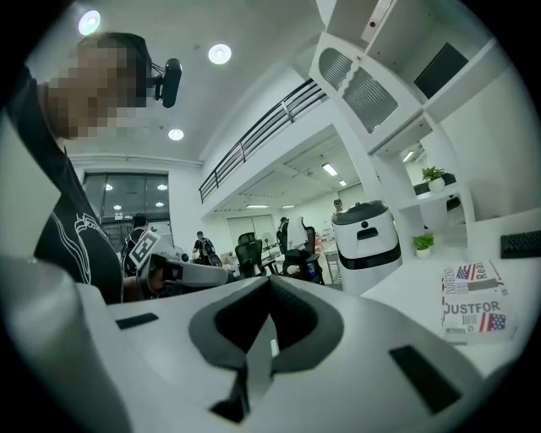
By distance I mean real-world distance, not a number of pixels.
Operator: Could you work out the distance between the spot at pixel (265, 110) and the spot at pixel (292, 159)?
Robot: 1.42 m
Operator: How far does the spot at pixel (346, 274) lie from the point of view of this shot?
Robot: 0.96 m
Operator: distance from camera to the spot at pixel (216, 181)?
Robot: 3.98 m
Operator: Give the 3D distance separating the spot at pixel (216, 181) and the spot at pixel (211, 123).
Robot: 1.97 m
